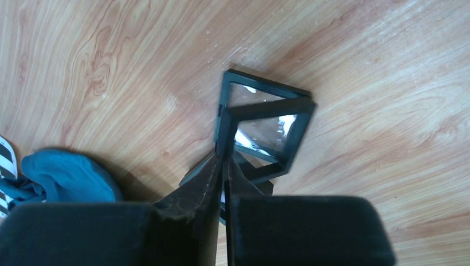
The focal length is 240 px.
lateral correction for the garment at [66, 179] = left: 9 inches
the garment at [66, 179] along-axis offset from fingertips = 3 inches
